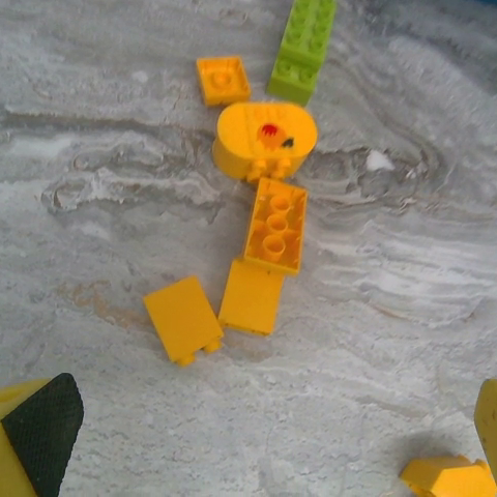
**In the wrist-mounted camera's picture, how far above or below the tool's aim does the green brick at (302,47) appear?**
Up 3.0 in

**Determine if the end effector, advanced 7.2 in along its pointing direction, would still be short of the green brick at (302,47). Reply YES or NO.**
YES

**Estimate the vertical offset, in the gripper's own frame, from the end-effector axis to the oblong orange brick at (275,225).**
Down 0.8 in

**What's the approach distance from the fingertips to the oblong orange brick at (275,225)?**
About 6.2 in

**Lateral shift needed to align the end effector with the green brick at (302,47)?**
Right 0.8 in

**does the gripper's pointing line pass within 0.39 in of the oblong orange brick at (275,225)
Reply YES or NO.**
NO

